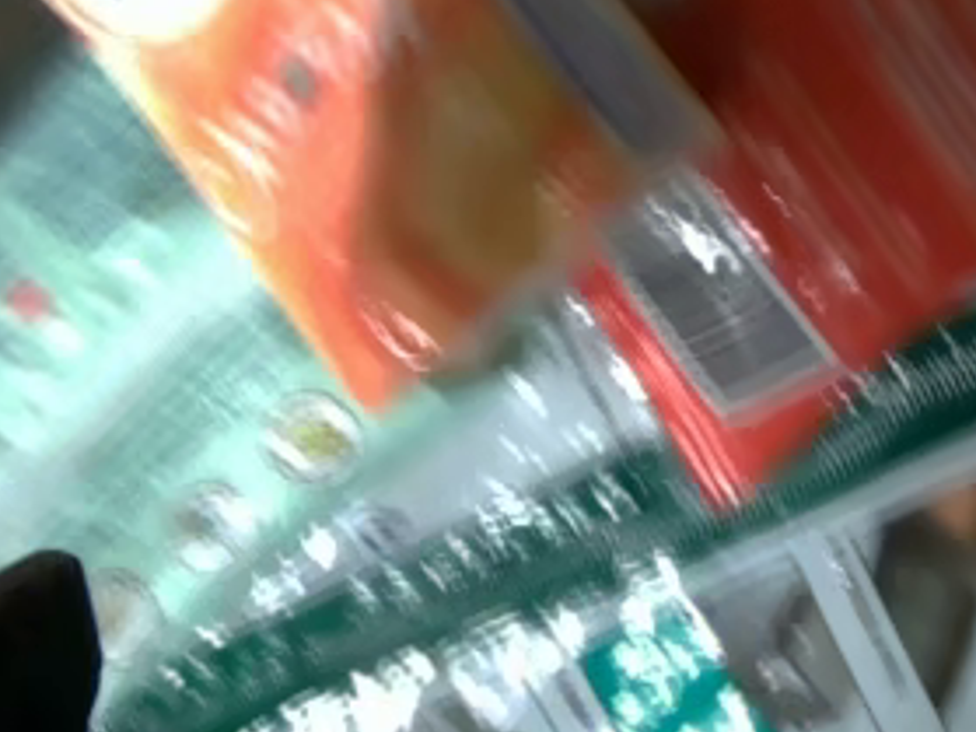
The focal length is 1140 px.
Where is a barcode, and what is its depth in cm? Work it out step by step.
Location: (715, 306)
Edges: (661, 342), (765, 265)
Apparent size = sqrt((765 - 661)^2 + (342 - 265)^2) = 129 px
Physical size ≈ 1.8 cm
Distance from the camera = focal length * physical size / apparent size = 1140 * 1.8 / 129 = 15.9 cm
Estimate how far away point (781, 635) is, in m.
0.177
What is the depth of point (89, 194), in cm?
15.6
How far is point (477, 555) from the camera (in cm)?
17.8
